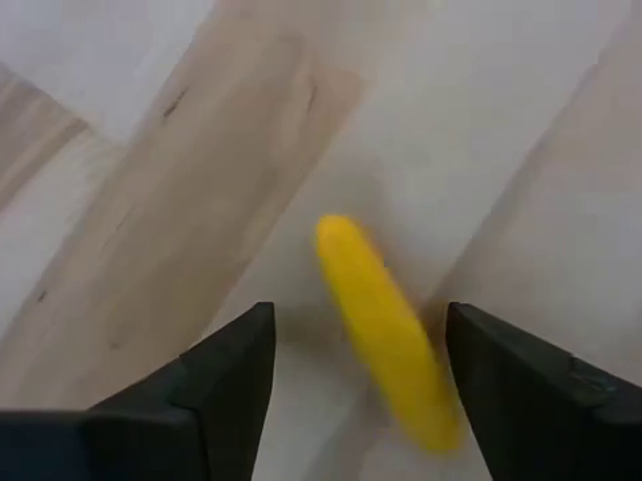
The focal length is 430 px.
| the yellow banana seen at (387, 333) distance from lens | 97 millimetres |
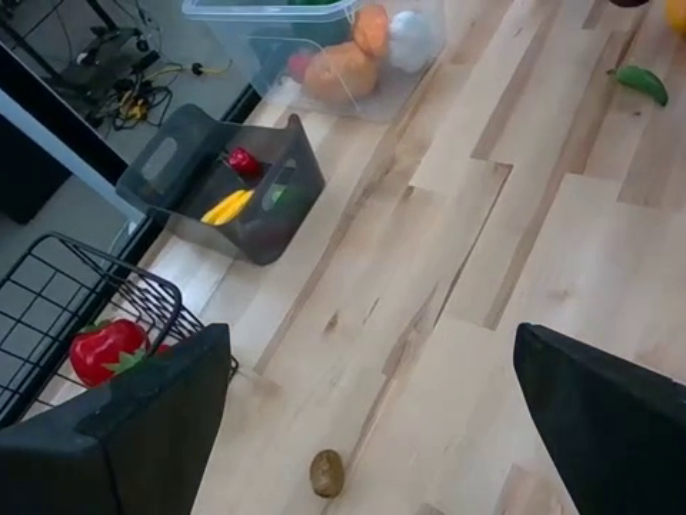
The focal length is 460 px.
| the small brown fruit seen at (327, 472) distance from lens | 321 millimetres |
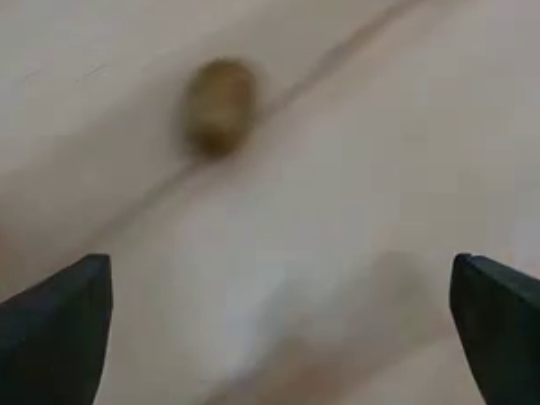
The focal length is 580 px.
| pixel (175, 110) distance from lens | 181 millimetres |
